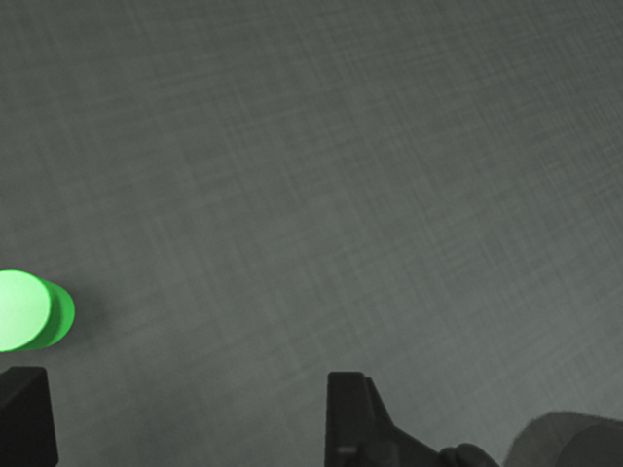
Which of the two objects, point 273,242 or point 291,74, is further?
point 291,74

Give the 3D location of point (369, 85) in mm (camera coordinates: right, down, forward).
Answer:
(30, -77, 211)

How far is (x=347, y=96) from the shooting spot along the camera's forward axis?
20.5 centimetres

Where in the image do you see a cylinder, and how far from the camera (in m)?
(32, 311), 0.121 m

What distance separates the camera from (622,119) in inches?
10.28

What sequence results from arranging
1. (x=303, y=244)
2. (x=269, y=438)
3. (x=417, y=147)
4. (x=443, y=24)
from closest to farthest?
1. (x=269, y=438)
2. (x=303, y=244)
3. (x=417, y=147)
4. (x=443, y=24)

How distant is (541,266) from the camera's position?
0.214 m

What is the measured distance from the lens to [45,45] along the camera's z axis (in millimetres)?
168

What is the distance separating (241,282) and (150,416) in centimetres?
5.8

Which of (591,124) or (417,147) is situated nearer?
(417,147)

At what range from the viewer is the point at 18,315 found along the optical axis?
0.392 feet

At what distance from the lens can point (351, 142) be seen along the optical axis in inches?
7.84

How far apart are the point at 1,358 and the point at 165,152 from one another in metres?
0.095

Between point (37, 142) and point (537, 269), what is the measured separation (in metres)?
0.238

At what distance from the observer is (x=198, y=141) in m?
0.177

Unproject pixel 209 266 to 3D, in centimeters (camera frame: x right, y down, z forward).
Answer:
(-4.1, 1.3, 16.6)

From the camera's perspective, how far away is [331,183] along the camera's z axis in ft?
0.626

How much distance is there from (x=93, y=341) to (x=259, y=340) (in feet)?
0.198
